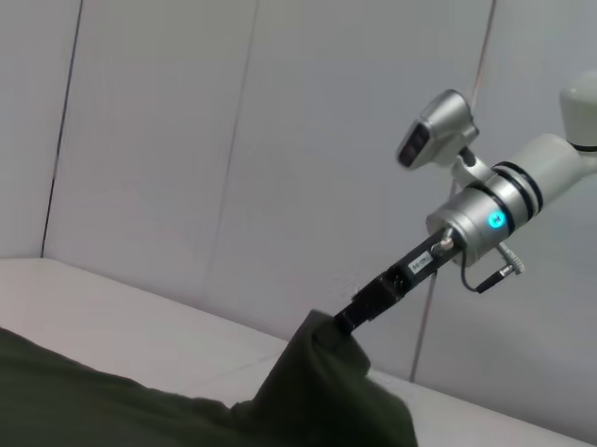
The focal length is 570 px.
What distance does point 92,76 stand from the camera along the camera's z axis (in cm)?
108.1

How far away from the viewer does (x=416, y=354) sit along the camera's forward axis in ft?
2.662

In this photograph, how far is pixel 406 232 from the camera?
2.696ft

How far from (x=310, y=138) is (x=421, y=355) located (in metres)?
0.363

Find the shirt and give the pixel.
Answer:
(323, 395)

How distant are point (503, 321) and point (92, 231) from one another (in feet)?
2.426

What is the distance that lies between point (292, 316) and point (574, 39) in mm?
544

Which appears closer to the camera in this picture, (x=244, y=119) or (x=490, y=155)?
(x=490, y=155)

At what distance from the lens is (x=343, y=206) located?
0.865 m

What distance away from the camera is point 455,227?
500 mm

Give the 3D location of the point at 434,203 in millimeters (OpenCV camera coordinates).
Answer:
(189, -28, 805)

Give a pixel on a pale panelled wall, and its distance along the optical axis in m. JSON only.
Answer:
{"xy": [187, 140], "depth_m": 0.997}

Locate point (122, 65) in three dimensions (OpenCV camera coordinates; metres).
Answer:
(-0.321, -0.288, 1.054)

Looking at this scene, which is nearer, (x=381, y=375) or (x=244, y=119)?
(x=381, y=375)

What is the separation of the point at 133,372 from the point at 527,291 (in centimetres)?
49.8

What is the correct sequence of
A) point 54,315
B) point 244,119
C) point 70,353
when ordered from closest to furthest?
point 70,353 → point 54,315 → point 244,119

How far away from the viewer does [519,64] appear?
76.0 cm

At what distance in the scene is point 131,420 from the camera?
527 millimetres

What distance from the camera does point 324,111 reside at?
34.77 inches
